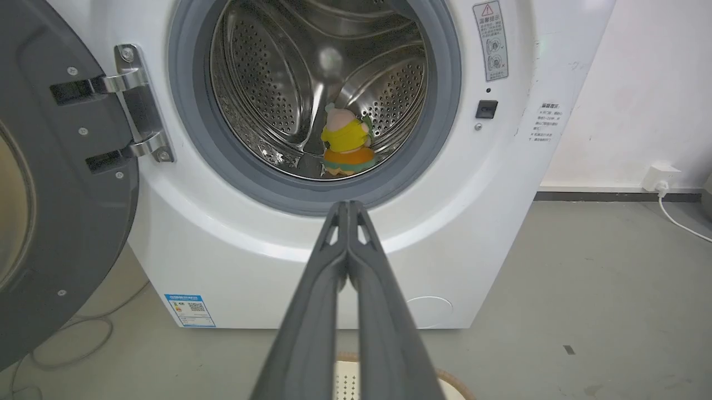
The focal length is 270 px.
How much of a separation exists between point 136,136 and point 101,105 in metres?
0.068

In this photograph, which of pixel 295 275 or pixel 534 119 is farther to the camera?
pixel 295 275

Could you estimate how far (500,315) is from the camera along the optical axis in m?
0.619

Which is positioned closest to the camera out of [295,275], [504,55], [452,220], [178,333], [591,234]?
[504,55]

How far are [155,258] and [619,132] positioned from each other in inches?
51.76

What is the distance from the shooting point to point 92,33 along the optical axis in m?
0.262

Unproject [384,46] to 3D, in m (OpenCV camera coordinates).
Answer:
(0.068, -0.327, 0.599)

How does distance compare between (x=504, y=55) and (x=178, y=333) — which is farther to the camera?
(x=178, y=333)

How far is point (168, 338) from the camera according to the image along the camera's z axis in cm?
55.8

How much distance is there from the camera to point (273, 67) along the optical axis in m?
0.606

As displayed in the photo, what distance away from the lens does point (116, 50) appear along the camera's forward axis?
0.282m

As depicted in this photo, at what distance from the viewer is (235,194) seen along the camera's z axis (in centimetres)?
39.3

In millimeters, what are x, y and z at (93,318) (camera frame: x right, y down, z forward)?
(-588, 282, 588)

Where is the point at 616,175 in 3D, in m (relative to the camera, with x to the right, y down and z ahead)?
(0.957, -0.069, 0.948)

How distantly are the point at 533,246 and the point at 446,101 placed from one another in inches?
27.61

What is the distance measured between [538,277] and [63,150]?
3.083 feet

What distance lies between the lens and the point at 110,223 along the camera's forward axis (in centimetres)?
30.9

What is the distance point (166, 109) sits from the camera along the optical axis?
0.325m

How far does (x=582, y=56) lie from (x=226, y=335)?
73.7 cm

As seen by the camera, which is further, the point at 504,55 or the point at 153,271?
the point at 153,271

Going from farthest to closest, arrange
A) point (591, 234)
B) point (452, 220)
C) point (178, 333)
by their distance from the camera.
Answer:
point (591, 234) > point (178, 333) > point (452, 220)

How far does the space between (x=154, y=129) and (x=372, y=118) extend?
452 mm

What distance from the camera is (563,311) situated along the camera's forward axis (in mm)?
628
